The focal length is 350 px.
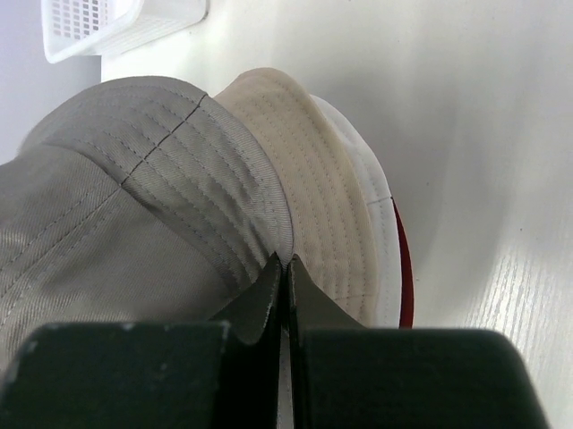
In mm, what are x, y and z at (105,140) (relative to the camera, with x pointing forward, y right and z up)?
(138, -74, 30)

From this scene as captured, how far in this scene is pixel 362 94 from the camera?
1.006ft

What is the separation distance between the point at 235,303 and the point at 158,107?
3.82 inches

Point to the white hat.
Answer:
(380, 259)

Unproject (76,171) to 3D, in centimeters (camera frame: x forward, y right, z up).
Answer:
(13.1, -8.1, 1.7)

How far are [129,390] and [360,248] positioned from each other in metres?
0.134

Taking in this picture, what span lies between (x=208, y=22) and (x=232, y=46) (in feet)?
0.211

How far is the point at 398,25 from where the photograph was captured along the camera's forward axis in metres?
0.280

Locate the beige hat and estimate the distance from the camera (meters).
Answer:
(331, 206), 0.155 meters

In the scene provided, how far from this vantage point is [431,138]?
10.63 inches

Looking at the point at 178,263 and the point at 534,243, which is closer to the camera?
the point at 178,263

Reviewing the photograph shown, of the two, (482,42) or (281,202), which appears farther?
(482,42)

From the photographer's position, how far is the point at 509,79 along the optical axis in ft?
0.763

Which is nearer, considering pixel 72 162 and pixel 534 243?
pixel 72 162

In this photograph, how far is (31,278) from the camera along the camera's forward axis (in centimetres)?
11.5

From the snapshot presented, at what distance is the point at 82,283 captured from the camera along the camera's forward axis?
0.392ft

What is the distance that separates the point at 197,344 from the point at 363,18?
333 mm

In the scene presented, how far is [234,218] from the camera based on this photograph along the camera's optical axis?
14.2cm

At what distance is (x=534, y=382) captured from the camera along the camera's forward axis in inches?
9.25
